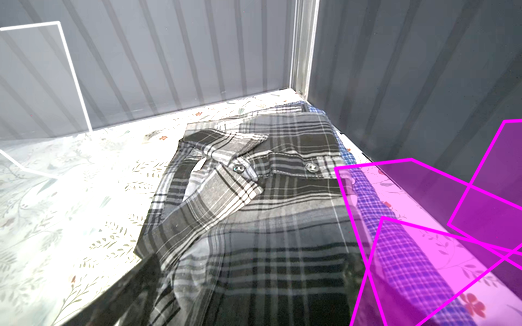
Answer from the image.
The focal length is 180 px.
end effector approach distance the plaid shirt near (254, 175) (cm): 13
